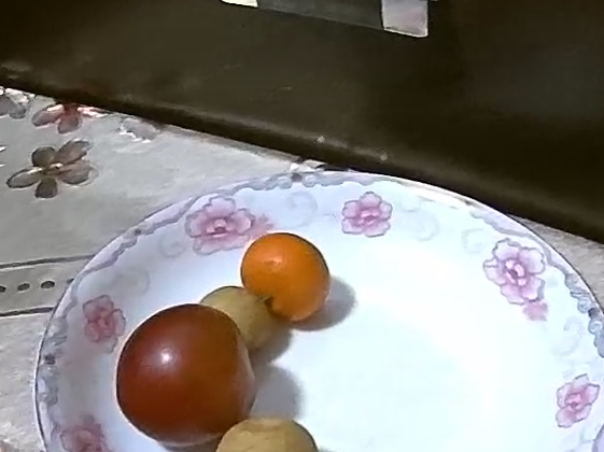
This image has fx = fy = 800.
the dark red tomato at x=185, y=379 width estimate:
4.0 cm
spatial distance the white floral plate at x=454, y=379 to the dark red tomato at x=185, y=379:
9.2 cm
